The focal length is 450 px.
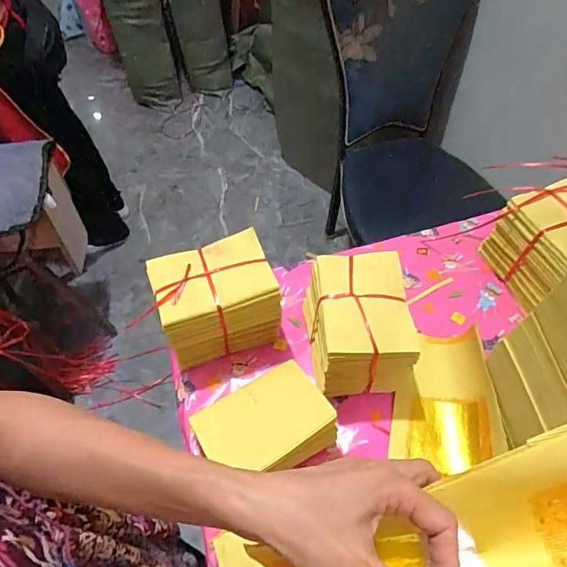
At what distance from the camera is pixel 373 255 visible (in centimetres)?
63.3

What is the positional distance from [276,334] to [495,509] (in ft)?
1.41

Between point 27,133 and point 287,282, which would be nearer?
point 287,282

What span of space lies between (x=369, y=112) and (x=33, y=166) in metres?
0.98

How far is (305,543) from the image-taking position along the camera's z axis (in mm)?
234

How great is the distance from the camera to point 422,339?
2.321ft

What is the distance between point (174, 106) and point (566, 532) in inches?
91.03

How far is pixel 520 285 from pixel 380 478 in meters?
0.59

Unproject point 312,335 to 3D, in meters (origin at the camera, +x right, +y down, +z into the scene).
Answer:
(0.044, 0.078, 0.663)

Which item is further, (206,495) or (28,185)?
(28,185)

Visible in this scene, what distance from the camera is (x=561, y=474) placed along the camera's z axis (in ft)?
0.92

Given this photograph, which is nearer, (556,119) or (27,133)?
(27,133)

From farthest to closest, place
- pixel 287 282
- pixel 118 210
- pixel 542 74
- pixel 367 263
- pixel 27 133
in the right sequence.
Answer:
pixel 118 210 → pixel 542 74 → pixel 27 133 → pixel 287 282 → pixel 367 263

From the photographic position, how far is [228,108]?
2205 millimetres

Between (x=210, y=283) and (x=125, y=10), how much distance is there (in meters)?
2.31

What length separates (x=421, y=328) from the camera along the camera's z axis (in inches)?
28.89

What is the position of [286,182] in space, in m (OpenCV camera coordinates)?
(0.012, -0.432, 1.905)

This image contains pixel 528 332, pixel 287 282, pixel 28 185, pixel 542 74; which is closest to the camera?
pixel 528 332

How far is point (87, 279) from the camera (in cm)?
165.6

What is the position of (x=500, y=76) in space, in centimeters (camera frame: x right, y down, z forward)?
(75.6, -72.1, 154.7)

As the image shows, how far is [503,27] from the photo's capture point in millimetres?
1376

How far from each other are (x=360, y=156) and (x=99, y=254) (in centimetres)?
102.0

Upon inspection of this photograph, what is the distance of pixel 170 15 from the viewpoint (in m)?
2.29
